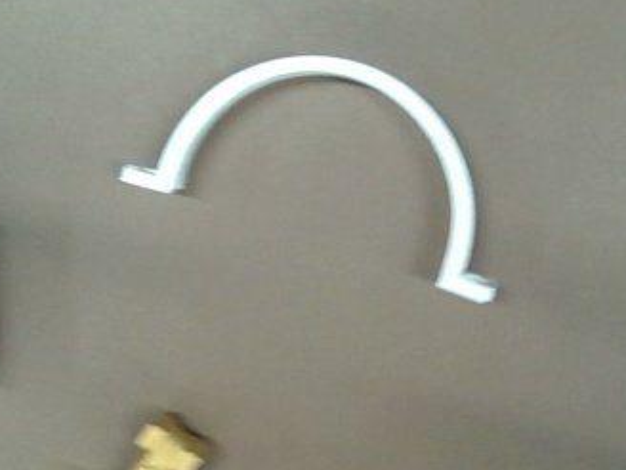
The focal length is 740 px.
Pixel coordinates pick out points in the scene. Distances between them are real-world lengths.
Say how far the spot at pixel column 123, row 205 is from the spot at pixel column 584, row 39.
=> About 25.6 cm.
What's the 3D distance the spot at pixel column 291, row 327 to the spot at pixel column 430, row 283?
=> About 8.1 cm.
The spot at pixel column 264, row 165 from the spot at pixel column 75, row 81, distance?
=> About 11.2 cm.
What's the distance to the spot at pixel column 584, row 39 from the camera position?
=> About 36.6 cm.
